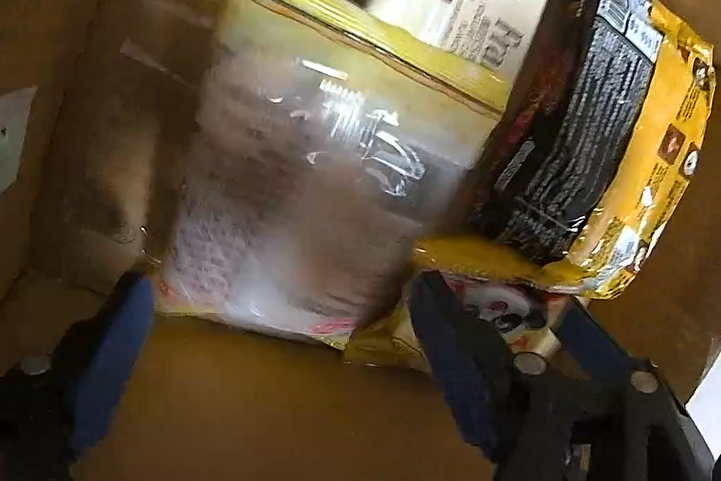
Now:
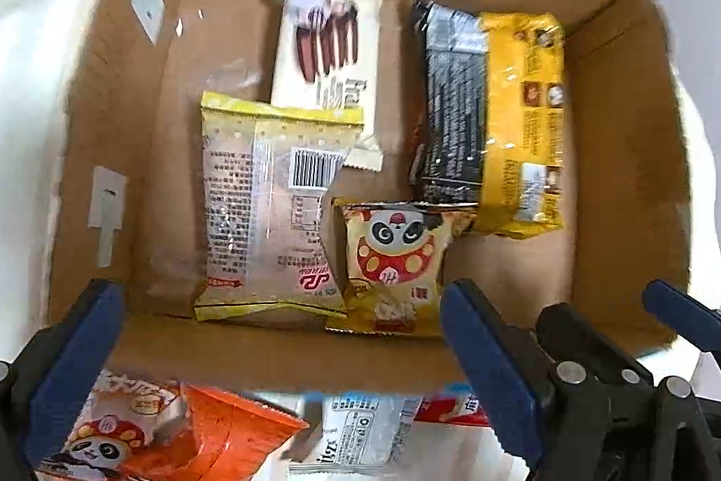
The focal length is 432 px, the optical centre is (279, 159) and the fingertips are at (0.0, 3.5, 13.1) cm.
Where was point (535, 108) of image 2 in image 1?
[666, 164]
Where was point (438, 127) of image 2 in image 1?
[570, 139]
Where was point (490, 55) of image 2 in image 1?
[656, 70]
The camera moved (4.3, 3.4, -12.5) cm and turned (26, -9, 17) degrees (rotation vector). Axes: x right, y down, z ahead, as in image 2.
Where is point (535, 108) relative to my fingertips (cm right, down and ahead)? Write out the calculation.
Same point in image 1: (666, 164)
Lens distortion: too large to triangulate
Depth: about 23.4 cm
Right of the camera: about 16.0 cm
Down from the camera: about -3.2 cm
Offset = (right, down, depth) - fingertips = (16.0, -3.2, 23.4) - (0.0, 3.5, 13.1) = (16.0, -6.7, 10.3) cm
Between the fingers? no
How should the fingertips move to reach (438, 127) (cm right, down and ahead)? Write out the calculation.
Same point in image 1: (570, 139)
Lens distortion: too large to triangulate
Depth: about 24.7 cm
Right of the camera: about 9.6 cm
Down from the camera: about -1.9 cm
Offset = (right, down, depth) - fingertips = (9.6, -1.9, 24.7) - (0.0, 3.5, 13.1) = (9.6, -5.4, 11.6) cm
Between the fingers? no
